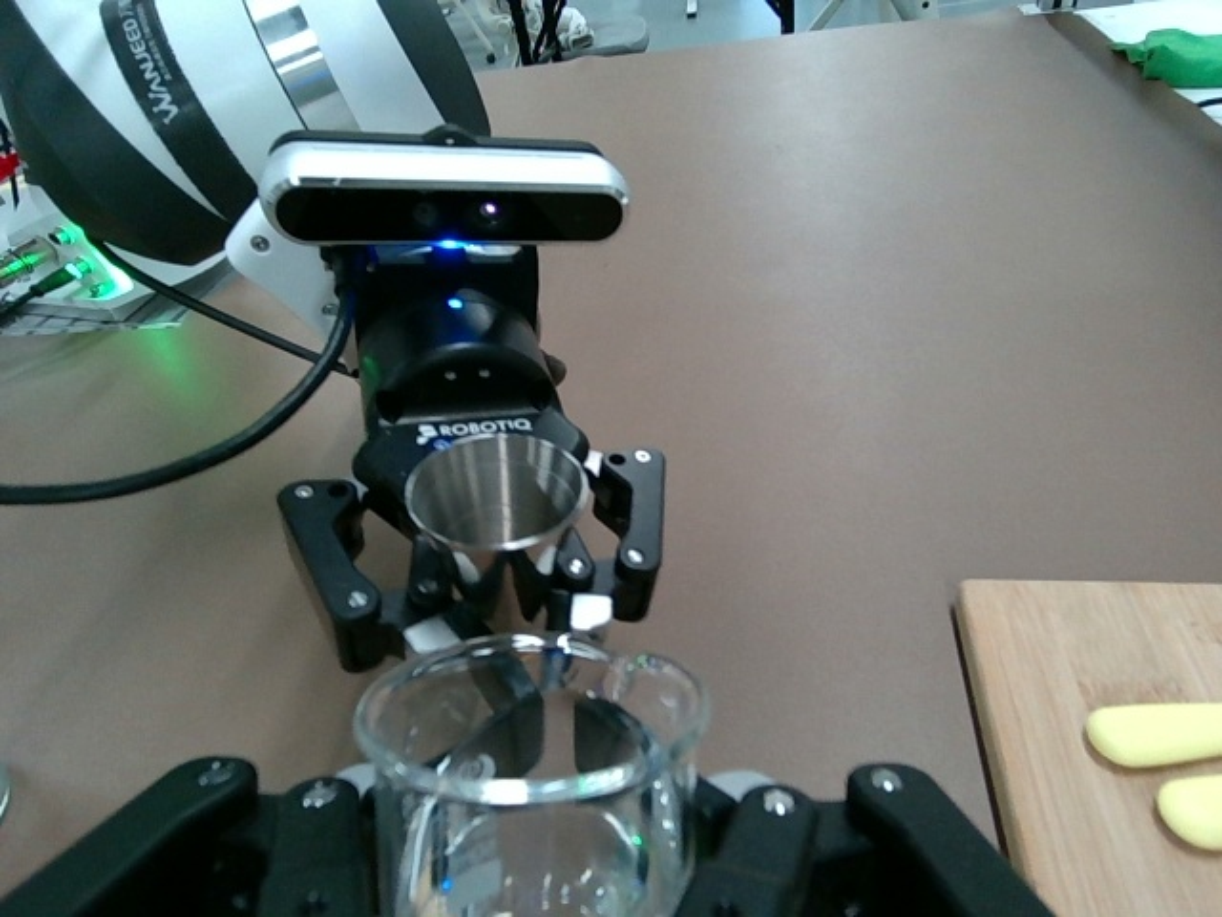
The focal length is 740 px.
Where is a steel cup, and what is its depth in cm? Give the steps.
Position in the image: (499, 493)
Endpoints: (447, 569), (564, 452)
Apparent size = √((564 - 447)² + (569 - 452)²) = 165 px
True size ≈ 4.5 cm
Depth = focal length × true size / apparent size = 740 × 4.5 / 165 = 20.2 cm
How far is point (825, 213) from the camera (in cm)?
65.7
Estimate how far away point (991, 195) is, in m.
0.639
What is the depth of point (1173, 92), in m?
0.755
